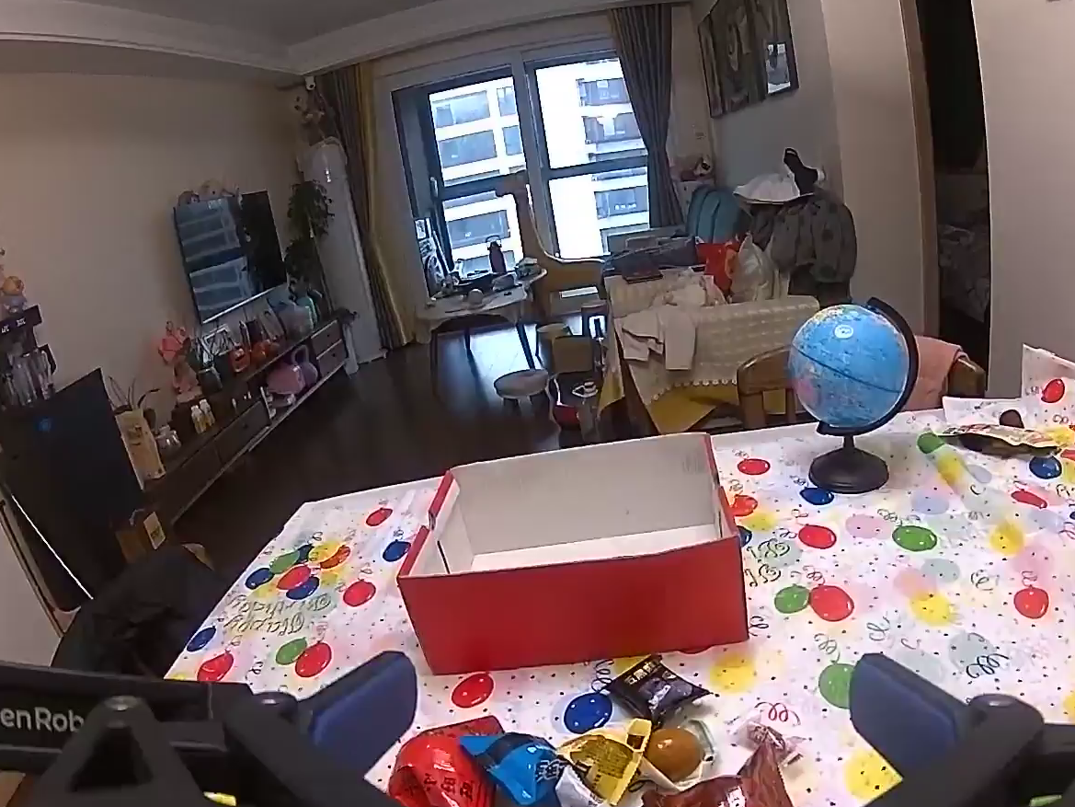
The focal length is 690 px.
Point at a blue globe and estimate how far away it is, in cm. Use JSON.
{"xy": [852, 363], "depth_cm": 67.4}
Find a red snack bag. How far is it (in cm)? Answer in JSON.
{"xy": [439, 782], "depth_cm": 39.3}
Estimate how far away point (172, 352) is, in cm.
283.2
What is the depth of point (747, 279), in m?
2.355
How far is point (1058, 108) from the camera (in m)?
0.893
